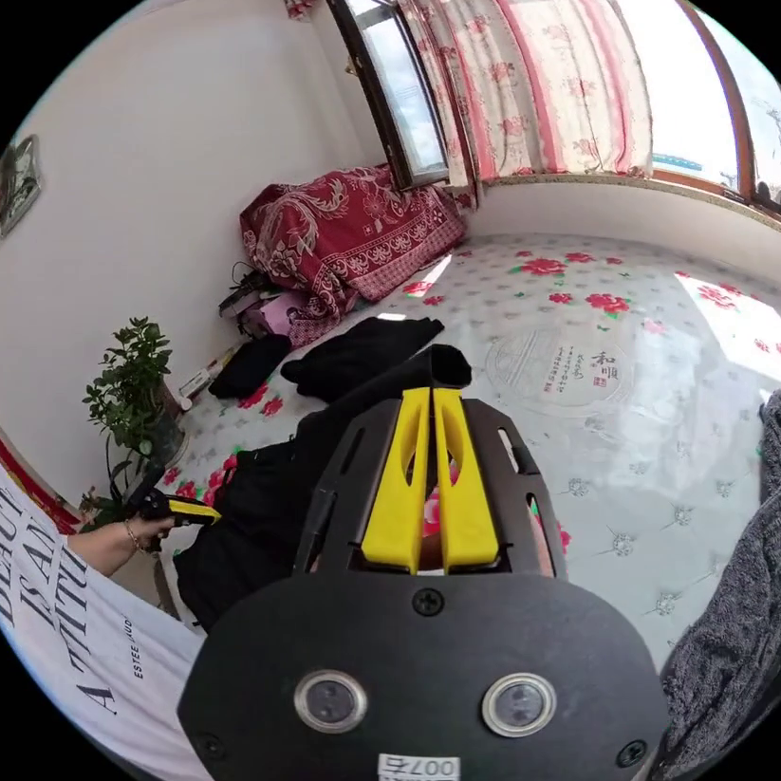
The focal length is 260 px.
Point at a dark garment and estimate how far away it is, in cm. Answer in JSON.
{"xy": [336, 366], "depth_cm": 59.4}
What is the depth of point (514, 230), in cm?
121.0
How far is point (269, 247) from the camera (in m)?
0.828
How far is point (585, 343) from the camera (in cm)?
58.3
